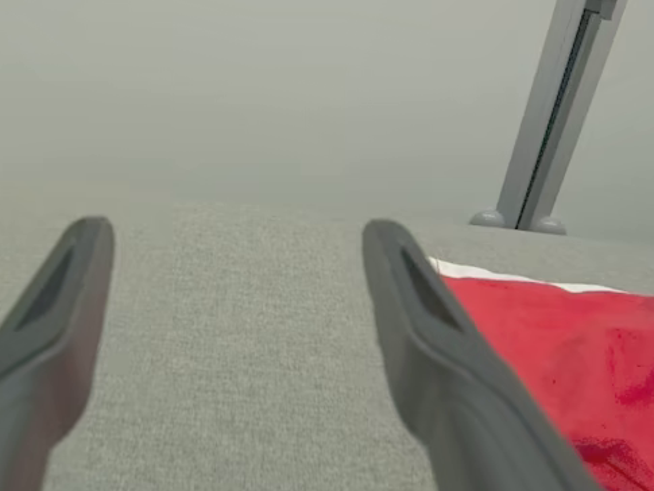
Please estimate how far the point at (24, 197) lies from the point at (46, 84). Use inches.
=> 12.8
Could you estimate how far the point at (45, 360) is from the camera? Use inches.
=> 3.0
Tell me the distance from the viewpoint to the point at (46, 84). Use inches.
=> 27.7
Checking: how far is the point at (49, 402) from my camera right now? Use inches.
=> 3.0
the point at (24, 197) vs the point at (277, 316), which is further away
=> point at (24, 197)
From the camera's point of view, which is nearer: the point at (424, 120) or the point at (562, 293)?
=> point at (562, 293)
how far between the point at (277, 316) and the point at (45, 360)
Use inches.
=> 10.4
